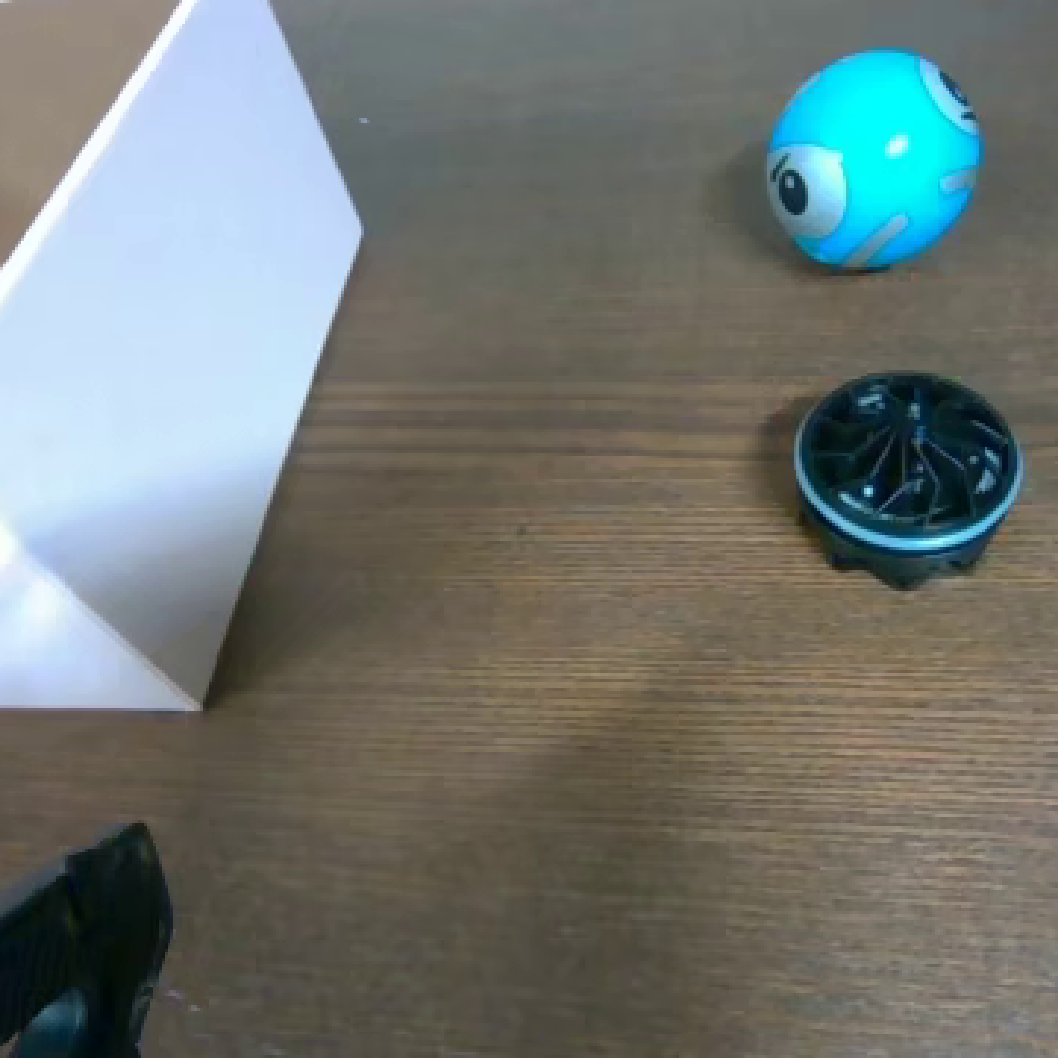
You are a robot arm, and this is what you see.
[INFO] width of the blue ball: 0.058 metres.
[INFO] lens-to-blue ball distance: 0.256 metres.
